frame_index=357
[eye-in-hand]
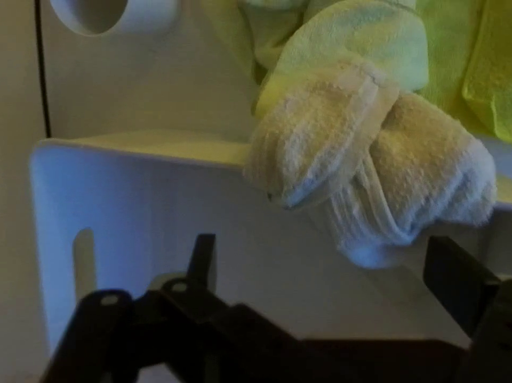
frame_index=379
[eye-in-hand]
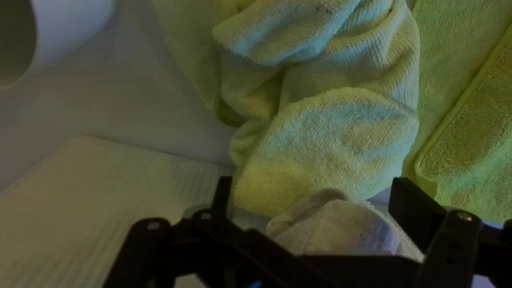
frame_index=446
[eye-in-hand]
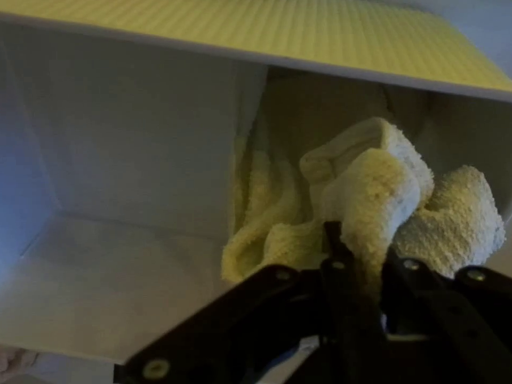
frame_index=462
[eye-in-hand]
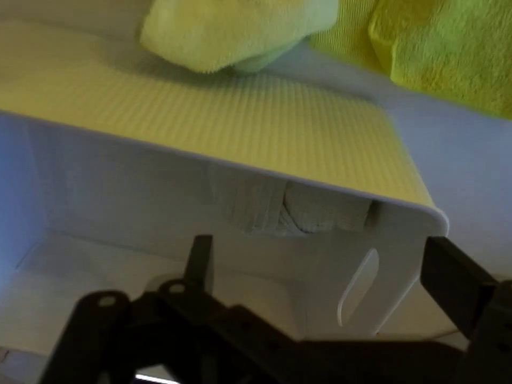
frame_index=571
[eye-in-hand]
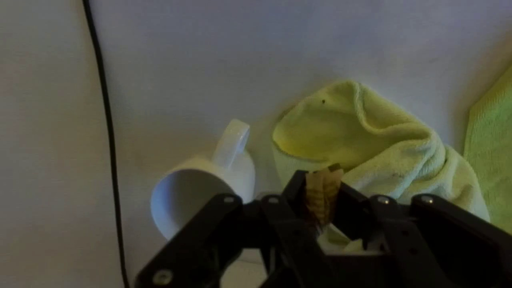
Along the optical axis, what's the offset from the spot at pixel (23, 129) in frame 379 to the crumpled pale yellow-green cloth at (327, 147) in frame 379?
approx. -76 mm

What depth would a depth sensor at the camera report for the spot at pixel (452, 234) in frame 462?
approx. 453 mm

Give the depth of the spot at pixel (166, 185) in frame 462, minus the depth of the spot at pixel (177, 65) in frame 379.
206 mm

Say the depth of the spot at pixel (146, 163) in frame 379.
approx. 262 mm

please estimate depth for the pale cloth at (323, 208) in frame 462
approx. 351 mm

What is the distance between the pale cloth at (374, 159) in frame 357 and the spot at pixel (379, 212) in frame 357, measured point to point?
approx. 31 mm

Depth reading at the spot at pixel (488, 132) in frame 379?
approx. 239 mm

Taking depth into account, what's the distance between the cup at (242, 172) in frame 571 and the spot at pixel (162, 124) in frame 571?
approx. 133 mm

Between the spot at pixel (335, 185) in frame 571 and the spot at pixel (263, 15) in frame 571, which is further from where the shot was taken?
the spot at pixel (263, 15) in frame 571

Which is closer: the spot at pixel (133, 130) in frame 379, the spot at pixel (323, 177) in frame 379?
the spot at pixel (323, 177) in frame 379

